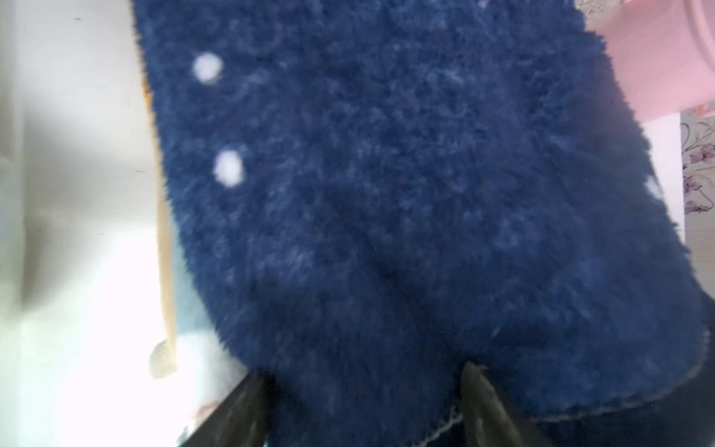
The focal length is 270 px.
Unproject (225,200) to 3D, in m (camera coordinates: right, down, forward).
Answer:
(-0.044, -0.007, 0.090)

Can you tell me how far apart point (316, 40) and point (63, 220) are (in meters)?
0.17

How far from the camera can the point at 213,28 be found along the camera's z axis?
0.298 feet

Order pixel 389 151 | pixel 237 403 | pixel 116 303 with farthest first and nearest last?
pixel 116 303 → pixel 389 151 → pixel 237 403

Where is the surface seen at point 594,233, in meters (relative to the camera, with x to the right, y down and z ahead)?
(0.089, 0.003, 0.100)

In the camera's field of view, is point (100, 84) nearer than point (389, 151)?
No

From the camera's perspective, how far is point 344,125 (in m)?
0.10

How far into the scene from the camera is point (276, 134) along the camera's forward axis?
92 millimetres

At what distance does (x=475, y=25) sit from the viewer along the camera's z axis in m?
0.11

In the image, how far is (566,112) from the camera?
10.9cm

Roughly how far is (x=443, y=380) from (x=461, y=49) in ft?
0.38

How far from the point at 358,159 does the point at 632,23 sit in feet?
0.72

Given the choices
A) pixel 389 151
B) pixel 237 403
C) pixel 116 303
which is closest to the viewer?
pixel 237 403

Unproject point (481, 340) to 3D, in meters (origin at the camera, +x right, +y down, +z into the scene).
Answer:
(0.045, 0.040, 0.097)

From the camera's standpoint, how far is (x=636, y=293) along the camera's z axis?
9.6 cm

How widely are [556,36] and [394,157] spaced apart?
91 millimetres

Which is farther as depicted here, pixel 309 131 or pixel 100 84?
pixel 100 84

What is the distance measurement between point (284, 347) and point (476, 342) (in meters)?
0.07

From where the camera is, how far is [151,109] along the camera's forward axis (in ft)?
0.30

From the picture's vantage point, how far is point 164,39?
0.09m

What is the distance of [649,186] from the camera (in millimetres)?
106

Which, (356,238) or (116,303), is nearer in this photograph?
(356,238)

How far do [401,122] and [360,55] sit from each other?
0.090 feet
